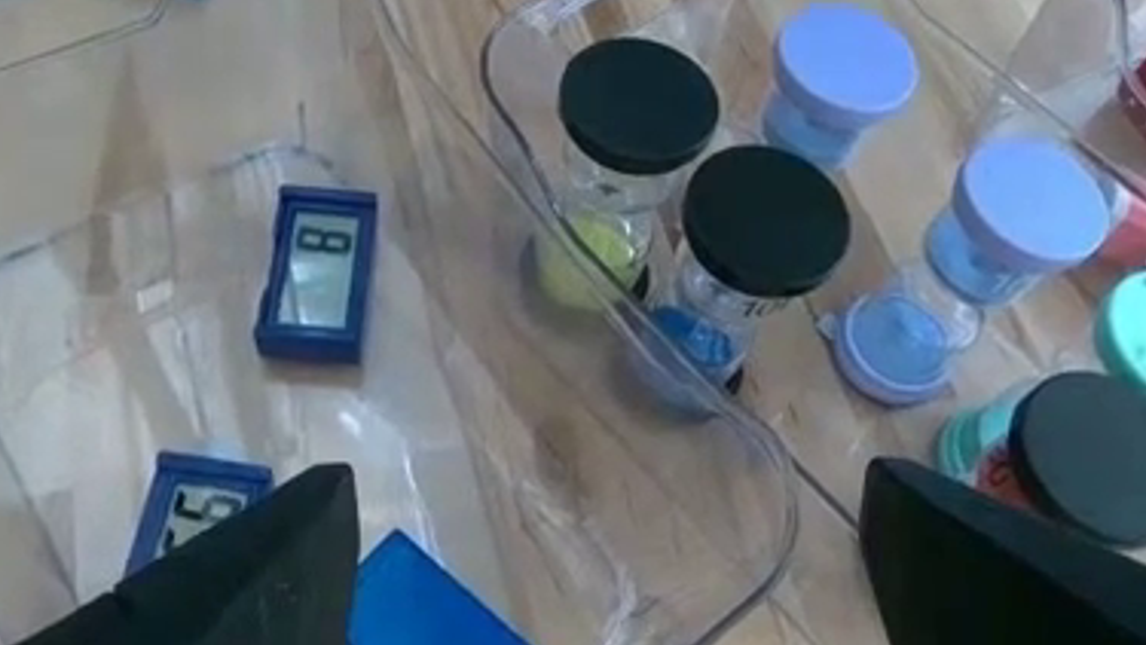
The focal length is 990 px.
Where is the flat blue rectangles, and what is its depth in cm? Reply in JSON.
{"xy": [316, 276], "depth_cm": 34.1}
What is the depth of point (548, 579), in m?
0.316
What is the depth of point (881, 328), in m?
0.350
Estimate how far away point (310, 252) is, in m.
0.346
